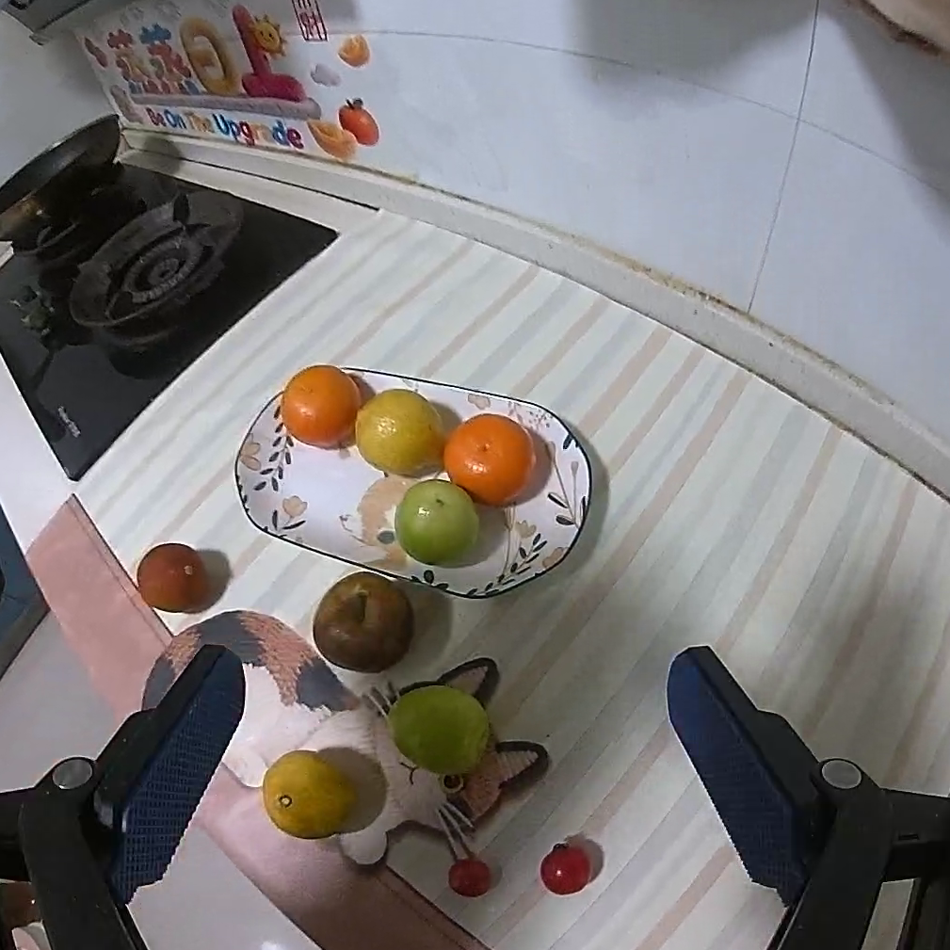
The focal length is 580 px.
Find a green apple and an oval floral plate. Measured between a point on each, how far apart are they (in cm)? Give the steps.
Green apple: pixel (434, 518), depth ≈ 36.1 cm
Oval floral plate: pixel (329, 501), depth ≈ 44.5 cm
Gap in the image plane ≈ 8.5 cm
Depth gap = 44.5 - 36.1 = 8.4 cm
Distance = √(gap in the image plane² + depth gap²) = √(8.5² + 8.4²) = 12.0 cm
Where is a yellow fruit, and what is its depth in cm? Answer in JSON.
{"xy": [308, 798], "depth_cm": 30.1}
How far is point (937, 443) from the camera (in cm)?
34.9
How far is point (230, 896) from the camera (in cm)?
96.1
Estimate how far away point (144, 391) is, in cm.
54.7
